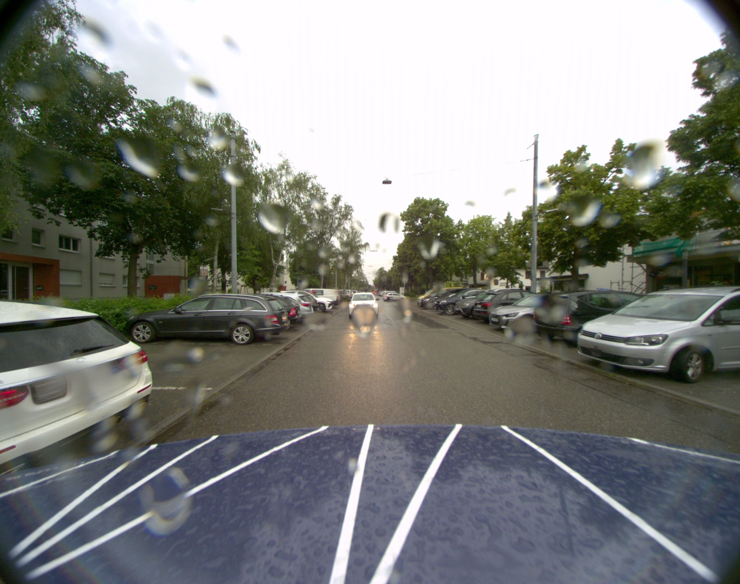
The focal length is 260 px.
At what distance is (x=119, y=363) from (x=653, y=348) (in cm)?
785

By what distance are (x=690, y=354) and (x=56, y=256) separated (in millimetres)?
32648

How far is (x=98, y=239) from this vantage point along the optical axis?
19133 mm

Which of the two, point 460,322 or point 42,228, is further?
point 42,228

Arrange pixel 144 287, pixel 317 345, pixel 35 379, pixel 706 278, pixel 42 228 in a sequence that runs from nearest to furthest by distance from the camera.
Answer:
pixel 35 379 < pixel 317 345 < pixel 706 278 < pixel 42 228 < pixel 144 287

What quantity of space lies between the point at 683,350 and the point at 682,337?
23cm

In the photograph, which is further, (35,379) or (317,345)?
(317,345)

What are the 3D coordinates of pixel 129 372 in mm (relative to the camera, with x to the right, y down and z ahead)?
(-2610, 836, 2801)

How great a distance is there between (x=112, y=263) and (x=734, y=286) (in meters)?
46.8

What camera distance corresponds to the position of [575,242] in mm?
18232

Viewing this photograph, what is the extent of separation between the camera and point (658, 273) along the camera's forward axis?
1846 centimetres

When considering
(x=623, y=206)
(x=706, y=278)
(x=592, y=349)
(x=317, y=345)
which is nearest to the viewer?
(x=592, y=349)

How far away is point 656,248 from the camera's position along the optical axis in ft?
57.8

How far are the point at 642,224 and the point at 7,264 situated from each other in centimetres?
3515

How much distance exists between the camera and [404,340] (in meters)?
8.85

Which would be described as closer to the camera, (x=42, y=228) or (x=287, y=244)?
(x=42, y=228)

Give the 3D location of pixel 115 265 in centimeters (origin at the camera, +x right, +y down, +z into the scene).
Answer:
(-2503, -293, 2541)

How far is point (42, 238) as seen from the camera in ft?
60.5

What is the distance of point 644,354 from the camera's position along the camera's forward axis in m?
4.54

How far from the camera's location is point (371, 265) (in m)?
69.5

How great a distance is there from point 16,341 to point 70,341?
0.40 meters

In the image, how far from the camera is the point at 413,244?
34.7 m

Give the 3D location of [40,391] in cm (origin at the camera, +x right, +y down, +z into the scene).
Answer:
(-259, 75, 203)
